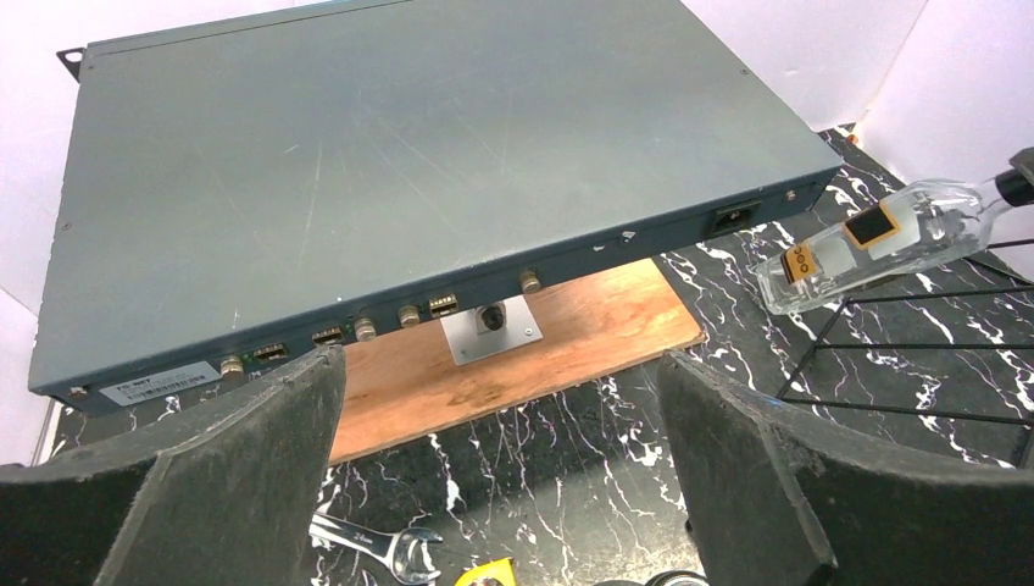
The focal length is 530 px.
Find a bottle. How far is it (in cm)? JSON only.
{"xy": [924, 228], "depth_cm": 42.9}
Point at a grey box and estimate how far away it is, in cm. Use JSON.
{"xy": [346, 158], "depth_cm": 31.2}
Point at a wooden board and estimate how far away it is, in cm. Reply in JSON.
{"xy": [612, 316], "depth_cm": 60.0}
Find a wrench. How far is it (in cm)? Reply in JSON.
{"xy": [393, 548], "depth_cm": 46.1}
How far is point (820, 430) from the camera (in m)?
0.09
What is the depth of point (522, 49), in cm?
37.3
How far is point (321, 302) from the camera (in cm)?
25.6
